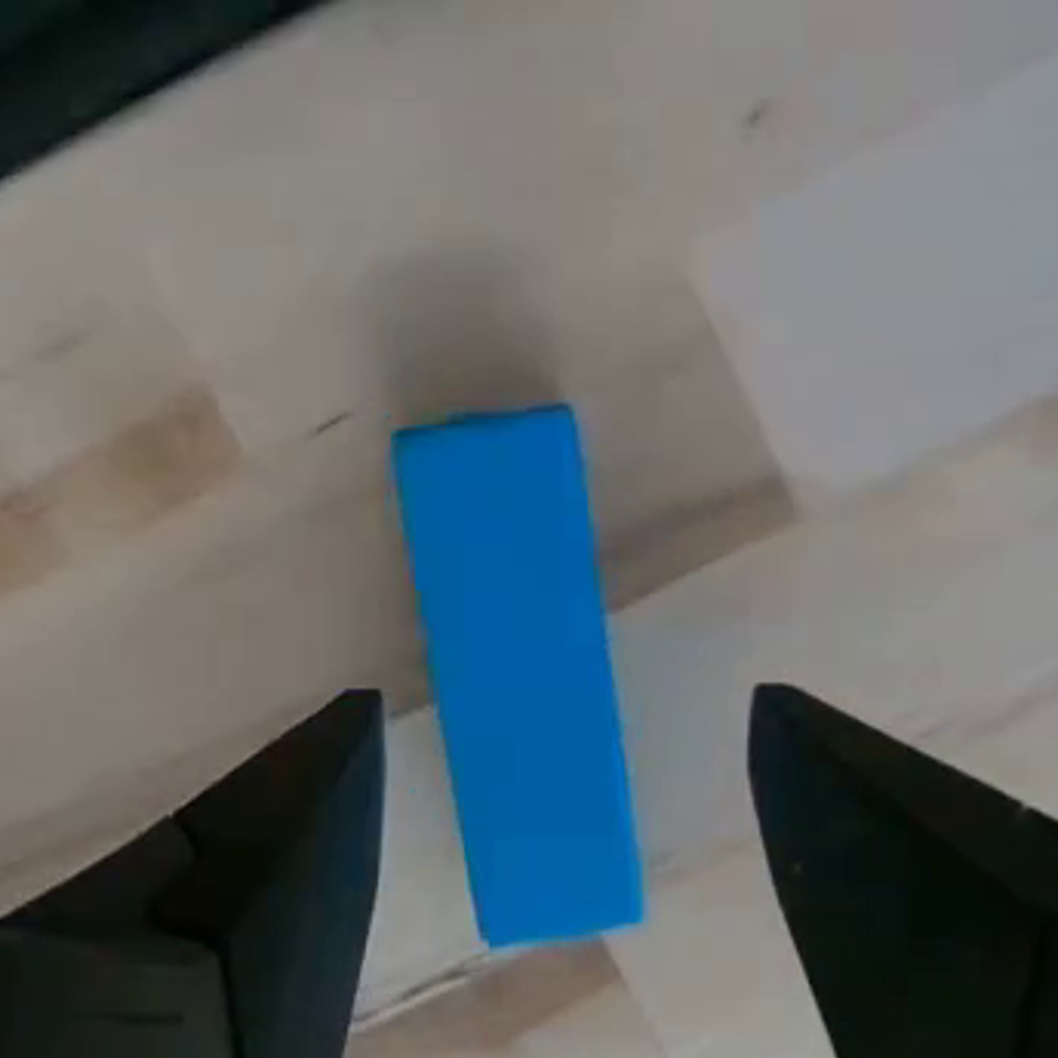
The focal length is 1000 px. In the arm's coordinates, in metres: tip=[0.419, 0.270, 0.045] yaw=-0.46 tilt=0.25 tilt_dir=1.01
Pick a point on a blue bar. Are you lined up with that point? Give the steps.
Blue bar: pixel (521, 668)
Going straight down, the gripper lands at: (556, 666)
Error right in the image ≈ -0.005 m
Error up in the image ≈ 0.000 m
Image right, in the arm's axes = (cos(yaw), sin(yaw)) = (cos(-0.46), sin(-0.46)) = (0.896, -0.444)
Image up, in the arm's axes = (-sin(yaw), cos(yaw)) = (0.444, 0.896)
Move = error right · image right + error up · image up = -0.005 · (0.896, -0.444) + 0.000 · (0.444, 0.896) = (-0.004, 0.002) m
Target = tip + move = (0.419, 0.270) + (-0.004, 0.002) = (0.415, 0.272) m
Length of the move = √((-0.004)² + 0.002²) = 0.004 m
Lined up (within 0.02 m)? 0.004 < 0.02, so yes
